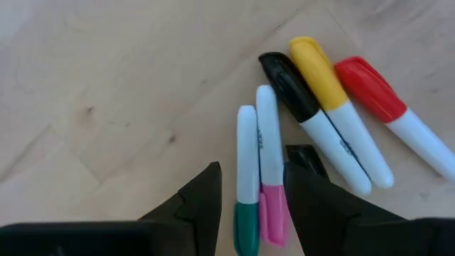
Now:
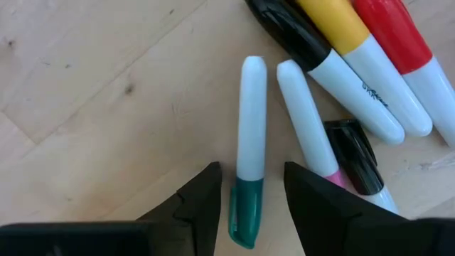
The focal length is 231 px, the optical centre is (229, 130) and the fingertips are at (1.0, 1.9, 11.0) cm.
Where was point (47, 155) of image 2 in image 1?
[108, 190]
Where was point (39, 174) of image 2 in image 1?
[101, 205]
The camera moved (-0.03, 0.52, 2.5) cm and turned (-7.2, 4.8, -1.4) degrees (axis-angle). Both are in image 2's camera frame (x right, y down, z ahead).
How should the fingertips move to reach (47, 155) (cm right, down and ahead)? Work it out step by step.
In image 1: (108, 190)
Lens distortion: small
Without the rotation = (108, 190) rotated by (7.2, -4.8, 1.4) degrees = (84, 159)
Parallax in x = 84 - 47 = 37 px
Pixels from centre = 84 - 229 = -145 px
Depth = (focal length * move right - pixels from centre * move ahead) / parallax = (231 * (-0.03) - (-145) * 2.5) / 37 = (-6.93 - (-362.5)) / 37 = 355.57 / 37 = 9.6 cm
Right of the camera = (x - centre x) * depth / focal length = (47 - 229) * 9.6 / 231 = -7.6 cm
Down from the camera = (y - centre y) * depth / focal length = (155 - 130) * 9.6 / 231 = 1.0 cm
From the fingertips = (right, down, depth) - fingertips = (-7.6, 1.0, 9.6) - (1.0, 1.9, 11.0) = (-8.6, -0.9, -1.4) cm
Between the fingers? no
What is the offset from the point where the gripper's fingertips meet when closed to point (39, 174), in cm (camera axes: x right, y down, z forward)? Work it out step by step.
In image 1: (101, 205)
Lens distortion: small
Without the rotation = (101, 205) rotated by (7.2, -4.8, 1.4) degrees = (78, 174)
Parallax in x = 78 - 39 = 39 px
Pixels from centre = 78 - 229 = -151 px
Depth = (focal length * move right - pixels from centre * move ahead) / parallax = (231 * (-0.03) - (-151) * 2.5) / 39 = (-6.93 - (-377.5)) / 39 = 370.57 / 39 = 9.5 cm
Right of the camera = (x - centre x) * depth / focal length = (39 - 229) * 9.5 / 231 = -7.8 cm
Down from the camera = (y - centre y) * depth / focal length = (174 - 130) * 9.5 / 231 = 1.8 cm
From the fingertips = (right, down, depth) - fingertips = (-7.8, 1.8, 9.5) - (1.0, 1.9, 11.0) = (-8.8, -0.1, -1.5) cm
Between the fingers? no
